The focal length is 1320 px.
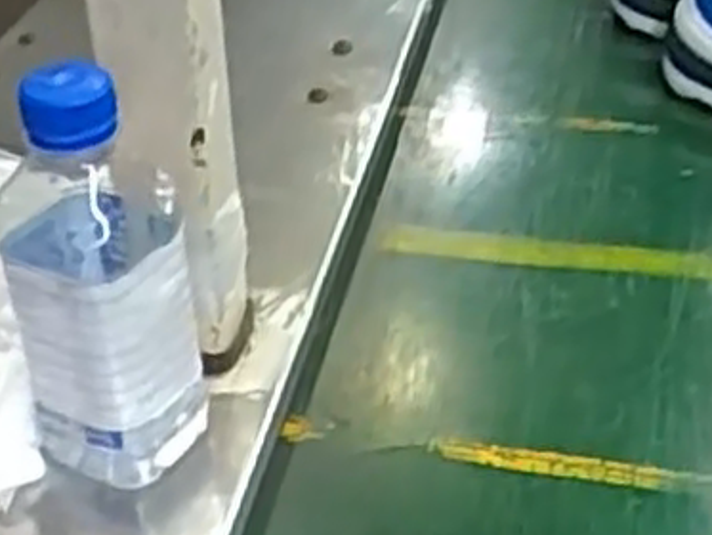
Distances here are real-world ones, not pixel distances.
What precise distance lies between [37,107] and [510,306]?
10.87 inches

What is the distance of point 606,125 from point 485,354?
0.721ft

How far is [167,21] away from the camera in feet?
1.55

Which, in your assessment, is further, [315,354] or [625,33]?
[625,33]

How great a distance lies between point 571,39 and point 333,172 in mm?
250

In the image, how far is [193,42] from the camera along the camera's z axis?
476 mm

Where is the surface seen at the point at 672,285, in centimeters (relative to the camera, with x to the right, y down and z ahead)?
(15.3, 0.9, 64.4)

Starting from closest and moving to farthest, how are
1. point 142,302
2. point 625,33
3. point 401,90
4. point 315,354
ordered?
point 142,302
point 315,354
point 401,90
point 625,33

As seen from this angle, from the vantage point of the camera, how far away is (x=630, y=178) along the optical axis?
721 mm

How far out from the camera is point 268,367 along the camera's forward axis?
0.56m

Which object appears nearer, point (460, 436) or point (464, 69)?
point (460, 436)

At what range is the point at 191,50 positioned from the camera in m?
0.48

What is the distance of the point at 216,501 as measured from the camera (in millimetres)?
510

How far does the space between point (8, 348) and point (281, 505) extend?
0.14m

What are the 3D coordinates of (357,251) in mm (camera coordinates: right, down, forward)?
(1, -8, 677)

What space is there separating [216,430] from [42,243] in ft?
0.34

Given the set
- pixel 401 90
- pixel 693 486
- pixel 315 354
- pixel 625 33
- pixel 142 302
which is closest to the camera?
pixel 142 302

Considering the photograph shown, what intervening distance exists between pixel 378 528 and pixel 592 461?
3.71 inches

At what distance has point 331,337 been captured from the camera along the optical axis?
2.073ft

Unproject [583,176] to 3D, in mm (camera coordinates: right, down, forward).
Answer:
(124, -50, 726)

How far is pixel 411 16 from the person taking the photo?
837 mm

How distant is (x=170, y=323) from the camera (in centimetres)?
48.6

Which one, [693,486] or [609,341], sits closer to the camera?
[693,486]
